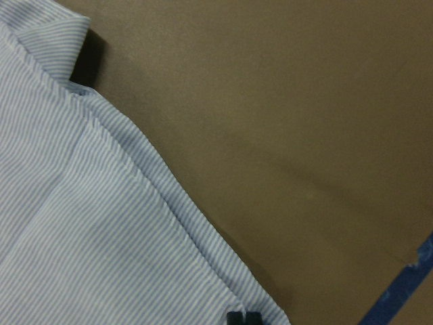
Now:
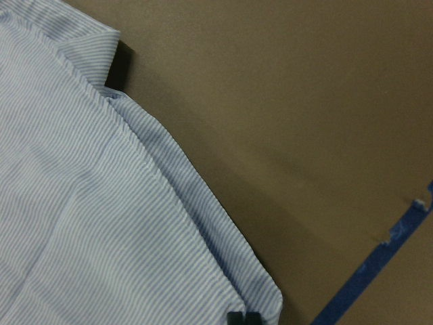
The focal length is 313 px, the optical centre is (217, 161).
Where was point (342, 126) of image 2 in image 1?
[357, 126]
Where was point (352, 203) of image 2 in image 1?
[372, 217]
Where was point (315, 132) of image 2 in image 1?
[326, 133]
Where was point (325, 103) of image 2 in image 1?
[337, 100]
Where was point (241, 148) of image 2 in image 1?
[240, 152]
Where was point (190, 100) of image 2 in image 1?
[179, 96]
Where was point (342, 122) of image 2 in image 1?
[358, 121]
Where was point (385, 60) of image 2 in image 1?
[405, 51]
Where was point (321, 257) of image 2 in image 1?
[337, 283]
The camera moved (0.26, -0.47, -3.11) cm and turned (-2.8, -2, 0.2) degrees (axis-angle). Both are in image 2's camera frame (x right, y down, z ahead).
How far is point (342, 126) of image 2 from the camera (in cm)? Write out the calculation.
In image 1: (357, 126)
Lens distortion: small
Without the rotation = (357, 126) rotated by (2.8, 2, -0.2) degrees = (371, 109)
Disparity in x = 371 - 342 = 29 px
Pixels from centre = 371 - 217 = 154 px
Depth = (focal length * move right - pixels from centre * move ahead) / disparity = (313 * 0.26 - 154 * (-3.11)) / 29 = (81.38 - (-478.94)) / 29 = 560.32 / 29 = 19.3 cm
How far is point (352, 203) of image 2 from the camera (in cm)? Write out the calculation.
In image 1: (372, 217)
Lens distortion: small
Without the rotation = (372, 217) rotated by (2.8, 2, -0.2) degrees = (385, 202)
Disparity in x = 385 - 352 = 33 px
Pixels from centre = 385 - 217 = 168 px
Depth = (focal length * move right - pixels from centre * move ahead) / disparity = (313 * 0.26 - 168 * (-3.11)) / 33 = (81.38 - (-522.48)) / 33 = 603.86 / 33 = 18.3 cm
